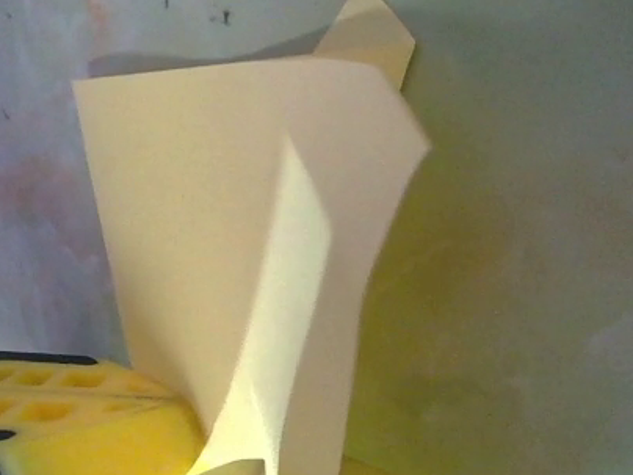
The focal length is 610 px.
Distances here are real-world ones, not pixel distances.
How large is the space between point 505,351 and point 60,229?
131 mm

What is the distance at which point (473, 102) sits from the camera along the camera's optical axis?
73mm

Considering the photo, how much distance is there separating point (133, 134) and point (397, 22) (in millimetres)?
67

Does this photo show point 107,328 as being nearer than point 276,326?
No

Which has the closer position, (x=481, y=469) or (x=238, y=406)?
(x=481, y=469)

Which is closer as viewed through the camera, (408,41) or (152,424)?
(408,41)

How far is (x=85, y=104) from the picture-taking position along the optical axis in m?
0.138

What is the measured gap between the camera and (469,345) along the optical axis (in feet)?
0.267

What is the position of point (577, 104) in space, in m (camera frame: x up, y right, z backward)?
(0.014, 0.027, -0.065)

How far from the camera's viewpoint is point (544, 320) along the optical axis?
0.240 ft

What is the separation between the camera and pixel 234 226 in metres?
0.106

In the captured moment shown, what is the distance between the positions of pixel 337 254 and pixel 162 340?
62 millimetres

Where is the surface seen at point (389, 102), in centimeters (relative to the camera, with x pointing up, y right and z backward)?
(1.7, 0.9, -8.0)

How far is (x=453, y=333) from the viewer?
83 mm

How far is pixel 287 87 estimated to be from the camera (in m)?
0.090

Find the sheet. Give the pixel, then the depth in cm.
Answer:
(227, 229), 10.8 cm

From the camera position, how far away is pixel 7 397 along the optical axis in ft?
0.424

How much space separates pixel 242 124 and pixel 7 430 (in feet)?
0.248
